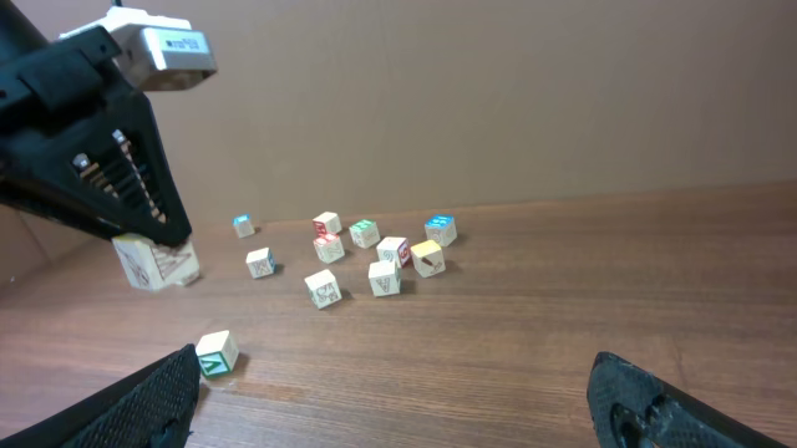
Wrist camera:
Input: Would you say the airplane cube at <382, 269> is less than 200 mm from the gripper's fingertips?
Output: no
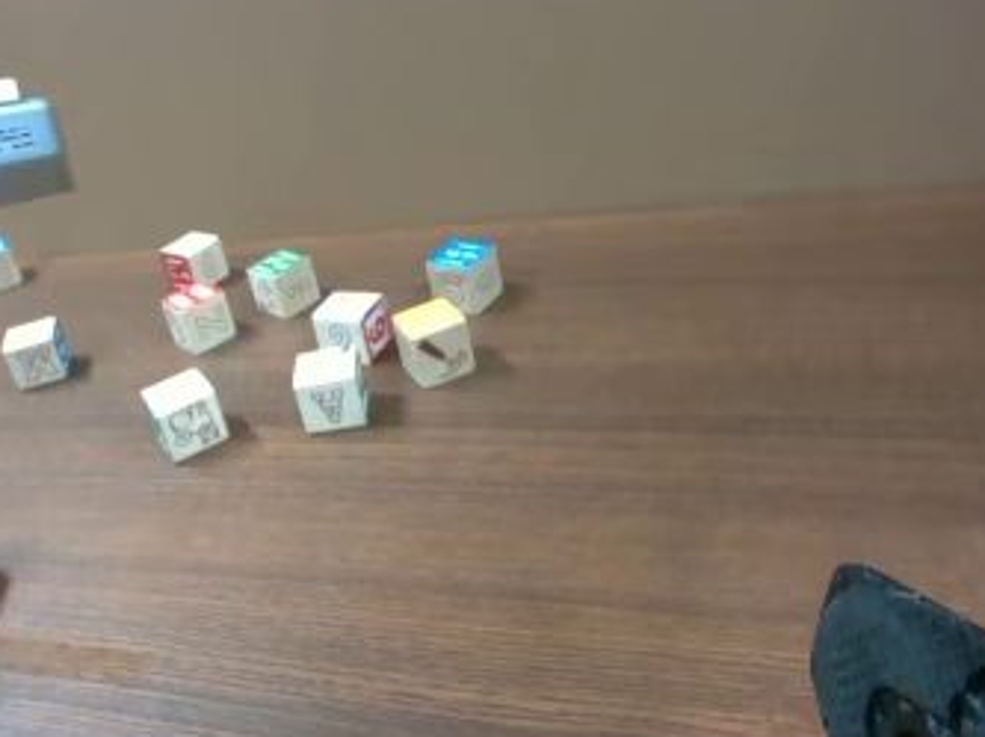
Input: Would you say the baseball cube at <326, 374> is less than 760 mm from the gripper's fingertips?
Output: yes
